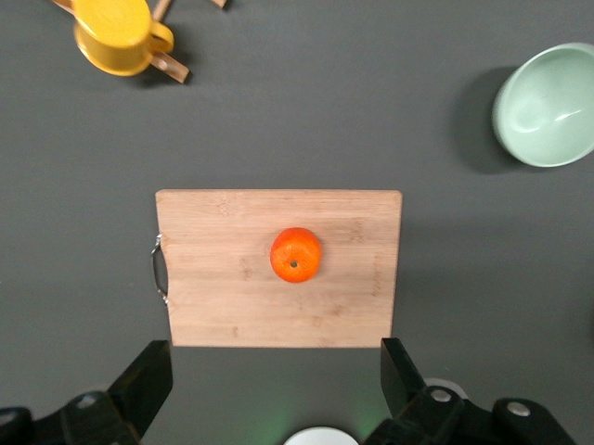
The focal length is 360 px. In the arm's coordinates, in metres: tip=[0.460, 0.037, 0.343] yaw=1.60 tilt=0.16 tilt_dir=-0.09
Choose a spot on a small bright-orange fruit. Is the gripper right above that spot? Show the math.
Small bright-orange fruit: pixel (297, 255)
Where the gripper would land: (296, 212)
Error right in the image: about 0.002 m
Error up in the image: about -0.043 m
Image right, in the arm's axes = (cos(yaw), sin(yaw)) = (cos(1.60), sin(1.60)) = (-0.029, 1.000)
Image up, in the arm's axes = (-sin(yaw), cos(yaw)) = (-1.000, -0.029)
Move = error right * image right + error up * image up = 0.002 * (-0.029, 1.000) + (-0.043) * (-1.000, -0.029) = (0.043, 0.003) m
Goal = tip + move = (0.460, 0.037) + (0.043, 0.003) = (0.503, 0.040) m
Distance to move = sqrt(0.043^2 + 0.003^2) = 0.043 m
Lined up (within 0.02 m)? 0.043 >= 0.02, so no
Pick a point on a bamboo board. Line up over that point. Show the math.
Bamboo board: pixel (213, 278)
Where the gripper would land: (296, 212)
Error right in the image: about -0.121 m
Error up in the image: about -0.097 m
Image right, in the arm's axes = (cos(yaw), sin(yaw)) = (cos(1.60), sin(1.60)) = (-0.029, 1.000)
Image up, in the arm's axes = (-sin(yaw), cos(yaw)) = (-1.000, -0.029)
Move = error right * image right + error up * image up = -0.121 * (-0.029, 1.000) + (-0.097) * (-1.000, -0.029) = (0.101, -0.118) m
Goal = tip + move = (0.460, 0.037) + (0.101, -0.118) = (0.561, -0.081) m
Distance to move = sqrt(0.101^2 + (-0.118)^2) = 0.155 m
Lined up already (within 0.02 m)? 0.155 >= 0.02, so no
